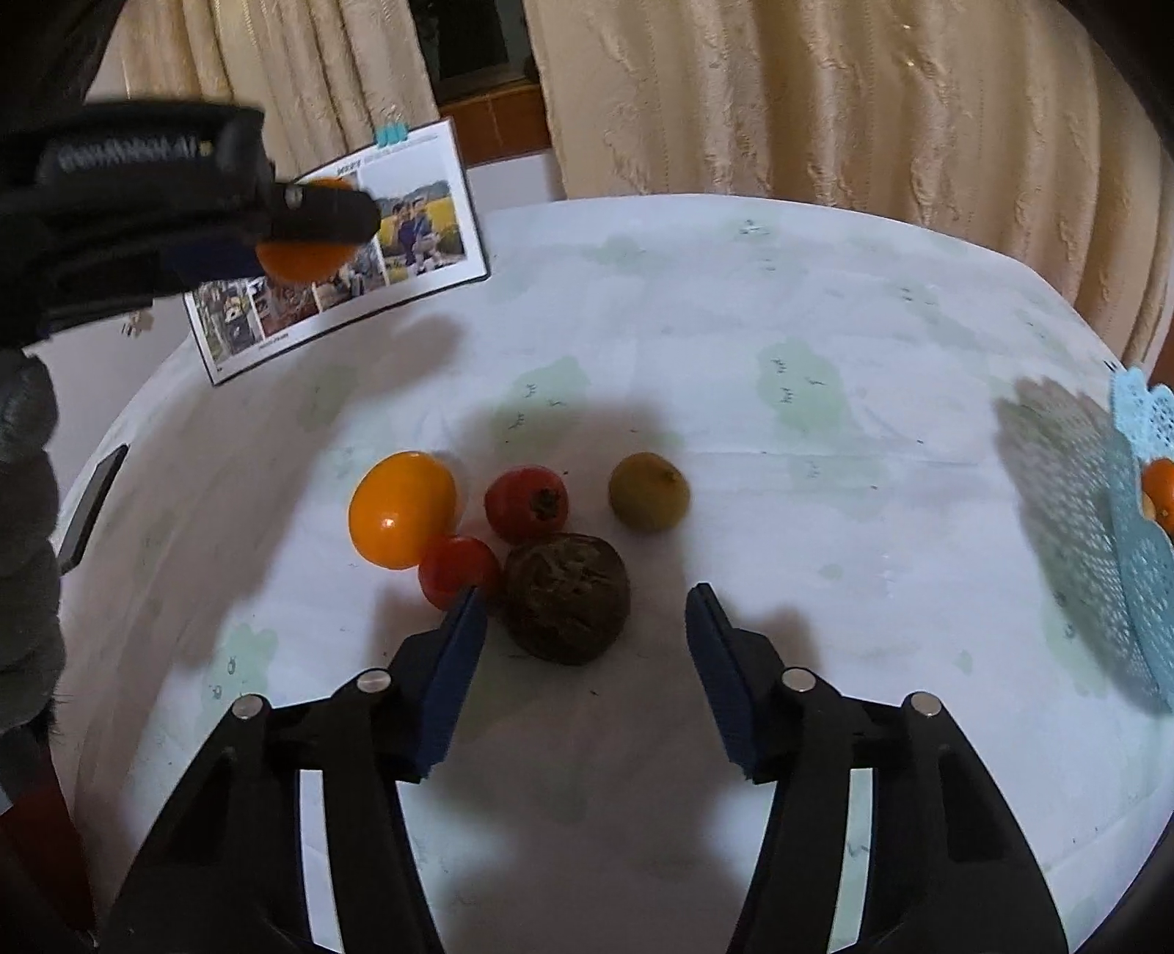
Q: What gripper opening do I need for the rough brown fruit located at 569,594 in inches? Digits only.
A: 1.4
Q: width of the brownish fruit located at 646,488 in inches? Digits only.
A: 1.1
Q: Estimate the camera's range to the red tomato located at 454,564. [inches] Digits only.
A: 5.2
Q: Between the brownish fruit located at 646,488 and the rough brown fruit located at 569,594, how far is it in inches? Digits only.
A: 1.7
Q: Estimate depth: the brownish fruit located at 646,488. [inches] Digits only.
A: 5.6
